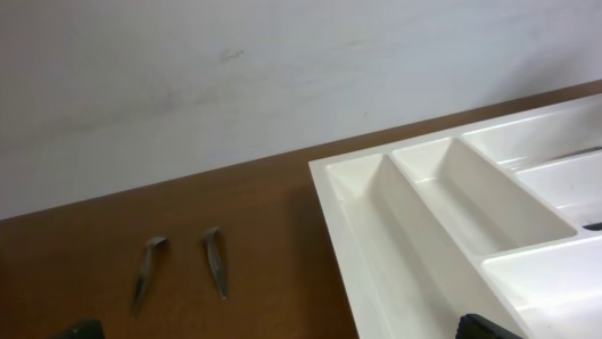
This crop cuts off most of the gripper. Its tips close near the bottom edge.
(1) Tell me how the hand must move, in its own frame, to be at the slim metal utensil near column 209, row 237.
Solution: Left 0.089 meters / down 0.159 meters / forward 0.315 meters
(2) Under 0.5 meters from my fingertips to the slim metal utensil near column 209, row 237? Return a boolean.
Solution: True
